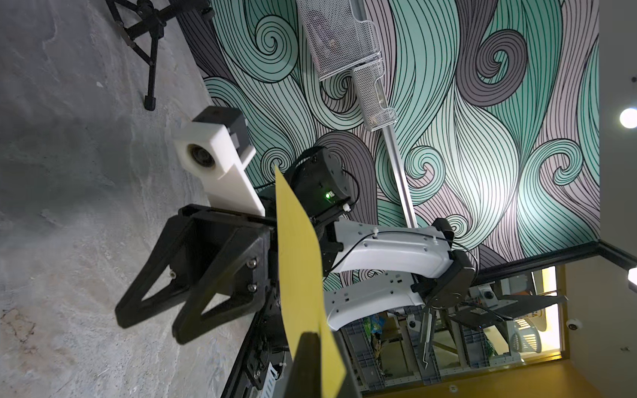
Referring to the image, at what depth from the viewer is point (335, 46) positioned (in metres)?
0.581

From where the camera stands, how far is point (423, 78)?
0.667 metres

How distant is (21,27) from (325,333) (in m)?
0.446

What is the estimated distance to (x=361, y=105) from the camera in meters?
0.620

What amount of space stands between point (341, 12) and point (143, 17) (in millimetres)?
389

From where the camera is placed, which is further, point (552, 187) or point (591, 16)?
point (552, 187)

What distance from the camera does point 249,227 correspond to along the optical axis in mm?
213

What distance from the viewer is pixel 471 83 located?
66.2cm

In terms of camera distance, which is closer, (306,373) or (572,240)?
(306,373)

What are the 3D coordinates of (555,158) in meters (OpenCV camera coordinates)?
(0.671, -0.106, 0.707)

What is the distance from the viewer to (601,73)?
637mm

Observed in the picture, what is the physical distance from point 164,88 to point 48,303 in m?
0.385

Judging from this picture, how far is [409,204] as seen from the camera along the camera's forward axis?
2.426ft

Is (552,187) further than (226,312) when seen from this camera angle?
Yes

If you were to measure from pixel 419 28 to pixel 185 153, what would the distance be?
66.8 centimetres

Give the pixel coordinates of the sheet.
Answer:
(300, 252)

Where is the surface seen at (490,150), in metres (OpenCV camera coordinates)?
(0.489, -0.128, 0.712)

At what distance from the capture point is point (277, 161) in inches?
30.00
